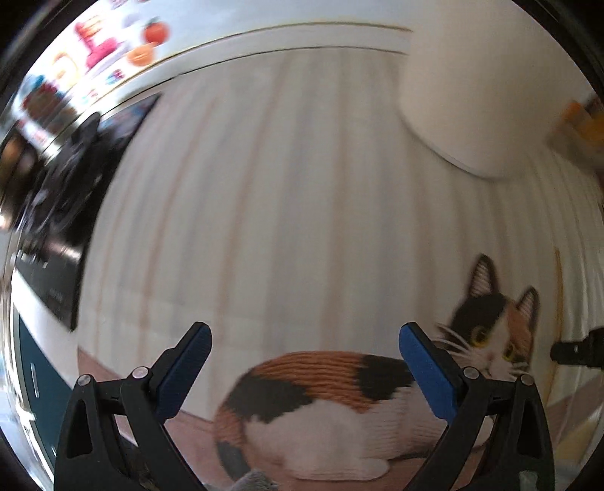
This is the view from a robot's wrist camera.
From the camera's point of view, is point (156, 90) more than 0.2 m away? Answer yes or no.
Yes
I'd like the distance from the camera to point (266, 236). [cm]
17.5
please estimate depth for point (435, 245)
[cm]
15.2
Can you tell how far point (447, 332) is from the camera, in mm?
131
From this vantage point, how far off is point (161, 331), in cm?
16.3
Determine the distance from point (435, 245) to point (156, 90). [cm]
50.3
